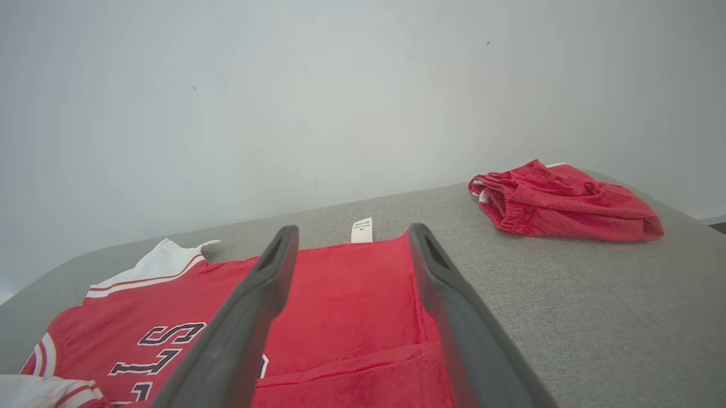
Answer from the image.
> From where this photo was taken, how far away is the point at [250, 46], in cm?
52.4 centimeters
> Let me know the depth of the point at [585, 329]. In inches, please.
8.0 inches
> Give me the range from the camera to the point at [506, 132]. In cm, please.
57.3 centimeters
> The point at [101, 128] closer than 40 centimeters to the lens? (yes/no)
No
